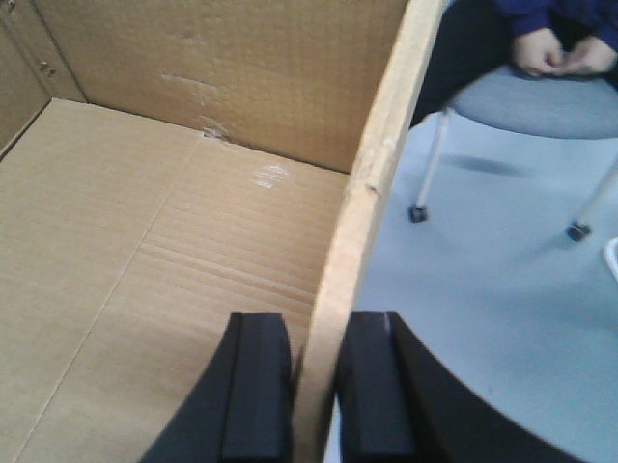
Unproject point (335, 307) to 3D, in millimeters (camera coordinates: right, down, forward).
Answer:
(6, 21, 107)

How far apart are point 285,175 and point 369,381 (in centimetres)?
28.2

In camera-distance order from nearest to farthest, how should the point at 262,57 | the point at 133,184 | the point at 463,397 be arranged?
1. the point at 463,397
2. the point at 262,57
3. the point at 133,184

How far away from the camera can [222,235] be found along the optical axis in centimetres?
33.5

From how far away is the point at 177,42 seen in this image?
0.327m

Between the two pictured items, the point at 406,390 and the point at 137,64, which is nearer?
the point at 406,390

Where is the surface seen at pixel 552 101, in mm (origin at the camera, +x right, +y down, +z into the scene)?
(474, -222, 937)

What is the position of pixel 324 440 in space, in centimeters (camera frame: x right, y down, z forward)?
(0.3, 4.9, 10.4)

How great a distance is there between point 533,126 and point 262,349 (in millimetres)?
976

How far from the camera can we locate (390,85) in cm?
14.8

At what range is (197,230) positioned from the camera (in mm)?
338

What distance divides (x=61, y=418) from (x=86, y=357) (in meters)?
0.036

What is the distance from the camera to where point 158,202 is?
0.356 metres

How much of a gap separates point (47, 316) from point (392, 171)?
27.3cm

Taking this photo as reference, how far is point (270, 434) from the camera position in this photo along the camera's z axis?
0.072m

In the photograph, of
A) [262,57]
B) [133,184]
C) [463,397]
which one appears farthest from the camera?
[133,184]

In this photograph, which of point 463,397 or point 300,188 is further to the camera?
point 300,188

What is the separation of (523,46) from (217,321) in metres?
0.877

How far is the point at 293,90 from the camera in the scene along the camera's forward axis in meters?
0.303

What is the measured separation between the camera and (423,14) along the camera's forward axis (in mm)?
159

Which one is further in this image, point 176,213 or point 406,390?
point 176,213

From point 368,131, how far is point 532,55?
3.069ft

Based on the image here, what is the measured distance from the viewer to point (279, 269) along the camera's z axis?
1.045 ft
